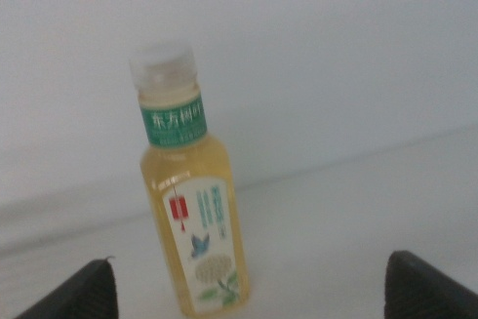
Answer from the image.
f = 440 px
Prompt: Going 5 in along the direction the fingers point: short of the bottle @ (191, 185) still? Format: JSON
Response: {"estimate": true}

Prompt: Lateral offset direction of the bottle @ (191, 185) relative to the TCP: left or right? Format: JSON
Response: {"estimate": "left"}

